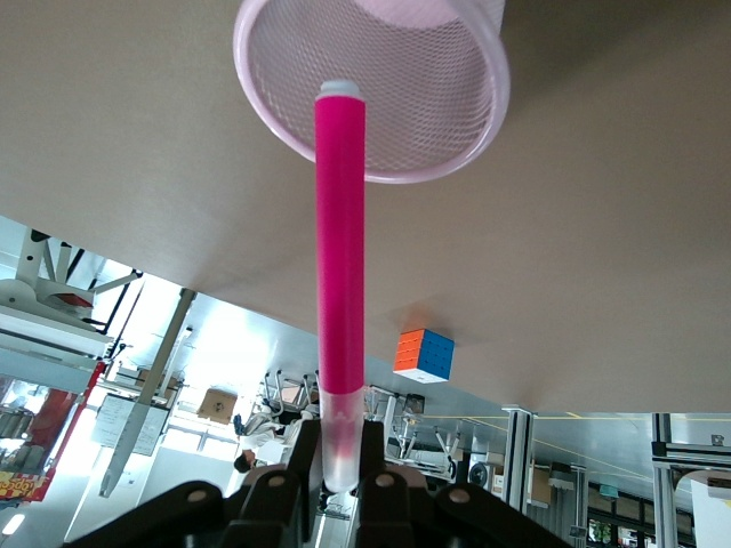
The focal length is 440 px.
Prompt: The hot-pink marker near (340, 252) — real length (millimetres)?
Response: Approximately 128 mm.

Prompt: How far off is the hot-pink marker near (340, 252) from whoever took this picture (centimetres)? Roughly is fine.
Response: Approximately 13 cm.

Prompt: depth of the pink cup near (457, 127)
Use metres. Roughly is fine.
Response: Approximately 0.18 m.

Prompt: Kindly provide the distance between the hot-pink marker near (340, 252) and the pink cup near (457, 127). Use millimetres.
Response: Approximately 88 mm.

